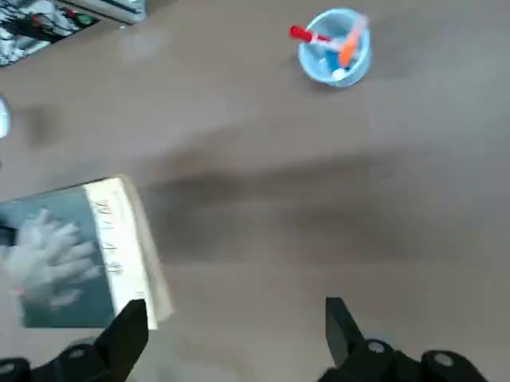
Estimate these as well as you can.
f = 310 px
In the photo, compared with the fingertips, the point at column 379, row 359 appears lower.
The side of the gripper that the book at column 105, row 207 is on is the left.
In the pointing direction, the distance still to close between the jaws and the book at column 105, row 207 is 198 millimetres.
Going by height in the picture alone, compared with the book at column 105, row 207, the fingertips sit lower.
